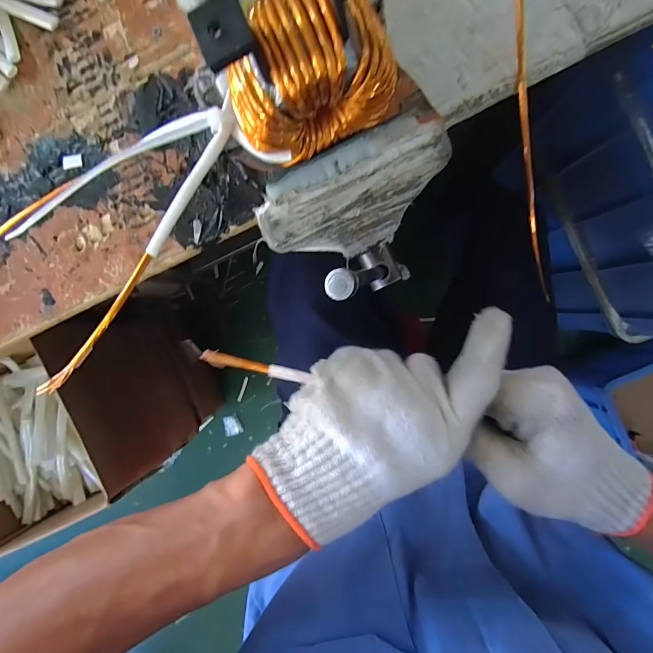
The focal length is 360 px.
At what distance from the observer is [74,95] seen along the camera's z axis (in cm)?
31.9

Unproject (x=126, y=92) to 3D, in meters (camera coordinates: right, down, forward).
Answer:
(-0.177, -0.207, 0.316)

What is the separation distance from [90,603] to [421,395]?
199 mm

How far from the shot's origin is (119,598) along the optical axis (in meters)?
0.178

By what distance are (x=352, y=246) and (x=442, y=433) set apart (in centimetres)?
11.7

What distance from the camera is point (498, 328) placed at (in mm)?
215

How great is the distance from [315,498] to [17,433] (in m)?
0.781

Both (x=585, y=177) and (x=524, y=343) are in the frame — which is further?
(x=585, y=177)

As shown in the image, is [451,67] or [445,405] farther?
[451,67]

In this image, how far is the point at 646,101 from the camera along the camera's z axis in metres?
0.535

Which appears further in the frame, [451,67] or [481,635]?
[451,67]

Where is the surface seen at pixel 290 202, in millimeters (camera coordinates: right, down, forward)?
(-19, -64, 185)

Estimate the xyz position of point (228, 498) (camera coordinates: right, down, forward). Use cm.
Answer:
(-5.2, 9.2, 19.0)

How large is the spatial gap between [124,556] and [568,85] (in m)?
0.964

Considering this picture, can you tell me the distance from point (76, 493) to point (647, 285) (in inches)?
47.30

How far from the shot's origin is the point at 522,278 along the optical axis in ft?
1.802

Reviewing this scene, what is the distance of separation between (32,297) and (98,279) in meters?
0.066

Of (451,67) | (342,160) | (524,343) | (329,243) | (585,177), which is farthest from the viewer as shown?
(585,177)

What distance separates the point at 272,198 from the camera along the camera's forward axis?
0.184 m

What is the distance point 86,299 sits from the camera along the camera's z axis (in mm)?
330

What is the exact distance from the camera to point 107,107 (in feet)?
1.043

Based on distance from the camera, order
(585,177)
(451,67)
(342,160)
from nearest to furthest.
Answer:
(342,160) < (451,67) < (585,177)

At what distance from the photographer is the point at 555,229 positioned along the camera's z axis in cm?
88.8
